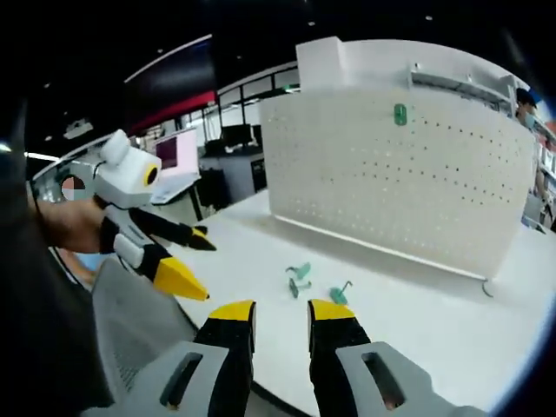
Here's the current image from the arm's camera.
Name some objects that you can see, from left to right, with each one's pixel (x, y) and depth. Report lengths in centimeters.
- black computer monitor: [215, 148], 277.1 cm
- black computer monitor: [233, 135], 275.9 cm
- black computer monitor: [256, 129], 371.3 cm
- green hook: [294, 289], 31.7 cm
- green hook: [301, 272], 36.3 cm
- green hook: [337, 295], 29.8 cm
- green hook: [400, 110], 25.3 cm

